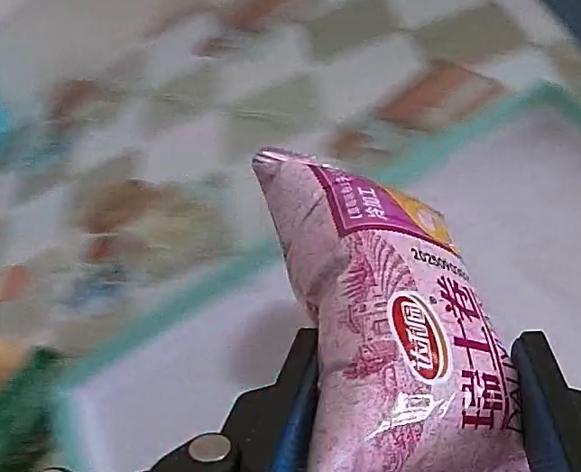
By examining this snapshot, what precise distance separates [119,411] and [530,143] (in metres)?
0.248

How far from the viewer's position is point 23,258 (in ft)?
1.225

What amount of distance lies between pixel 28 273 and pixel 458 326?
339 millimetres

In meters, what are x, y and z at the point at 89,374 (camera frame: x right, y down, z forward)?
(-0.103, 0.069, 0.262)

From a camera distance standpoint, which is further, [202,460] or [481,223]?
[481,223]

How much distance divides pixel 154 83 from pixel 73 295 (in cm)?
18.3

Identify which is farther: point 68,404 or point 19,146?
point 19,146

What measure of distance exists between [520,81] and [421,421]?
24.6cm

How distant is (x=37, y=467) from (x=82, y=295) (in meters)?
0.108

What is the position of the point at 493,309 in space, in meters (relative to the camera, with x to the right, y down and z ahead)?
(0.084, 0.032, 0.220)

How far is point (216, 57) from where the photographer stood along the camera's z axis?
0.407m

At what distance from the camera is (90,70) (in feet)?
1.580

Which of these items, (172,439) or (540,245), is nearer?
(540,245)

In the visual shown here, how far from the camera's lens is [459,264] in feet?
0.397

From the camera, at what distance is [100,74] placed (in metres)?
0.468

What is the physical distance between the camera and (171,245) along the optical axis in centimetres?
31.8

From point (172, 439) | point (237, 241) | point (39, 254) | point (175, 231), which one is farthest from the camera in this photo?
point (39, 254)

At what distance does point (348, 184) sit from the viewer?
5.20 inches

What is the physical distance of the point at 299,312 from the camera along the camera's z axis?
0.257 m

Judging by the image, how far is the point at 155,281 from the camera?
0.309 m

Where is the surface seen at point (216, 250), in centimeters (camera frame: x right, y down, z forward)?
(-4.1, 0.8, 30.2)

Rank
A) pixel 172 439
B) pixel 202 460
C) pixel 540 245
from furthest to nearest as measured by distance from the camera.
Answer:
pixel 172 439, pixel 540 245, pixel 202 460

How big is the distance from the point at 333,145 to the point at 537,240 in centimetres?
12.9
